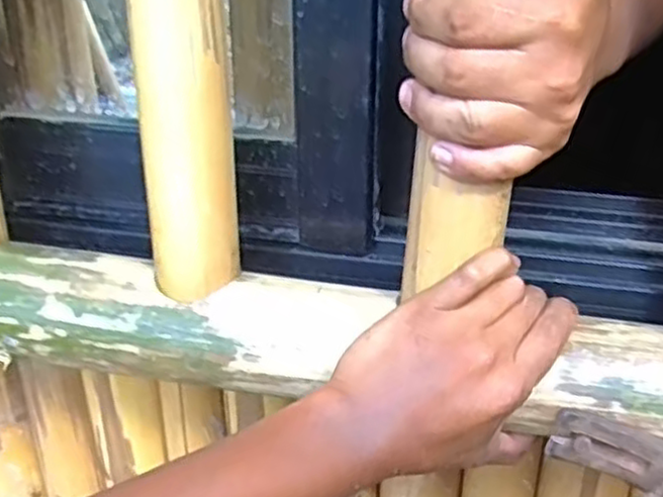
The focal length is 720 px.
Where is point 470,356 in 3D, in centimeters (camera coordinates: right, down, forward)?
(7.0, 5.5, 34.8)

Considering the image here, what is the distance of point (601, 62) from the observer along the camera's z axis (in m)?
0.359

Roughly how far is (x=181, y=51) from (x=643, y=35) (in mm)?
242

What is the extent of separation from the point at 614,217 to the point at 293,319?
0.758 ft

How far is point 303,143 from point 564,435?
0.764 feet

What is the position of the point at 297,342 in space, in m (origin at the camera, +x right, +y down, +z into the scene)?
(-0.017, 0.054, 0.397)

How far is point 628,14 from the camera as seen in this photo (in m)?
0.369

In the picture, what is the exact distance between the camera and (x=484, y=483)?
1.673ft

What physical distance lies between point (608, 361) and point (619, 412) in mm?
28

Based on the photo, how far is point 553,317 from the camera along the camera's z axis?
0.365 m

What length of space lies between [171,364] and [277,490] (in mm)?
136

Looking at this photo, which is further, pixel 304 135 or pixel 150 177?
pixel 304 135

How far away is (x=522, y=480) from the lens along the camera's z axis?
498mm

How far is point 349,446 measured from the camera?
339 mm

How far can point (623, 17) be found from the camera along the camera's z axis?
364 millimetres

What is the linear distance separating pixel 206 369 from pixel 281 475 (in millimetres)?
117

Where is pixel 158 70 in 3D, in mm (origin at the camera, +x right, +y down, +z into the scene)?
(-83, -85, 380)

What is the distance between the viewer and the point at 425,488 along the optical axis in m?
0.519

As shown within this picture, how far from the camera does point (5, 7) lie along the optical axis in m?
0.503
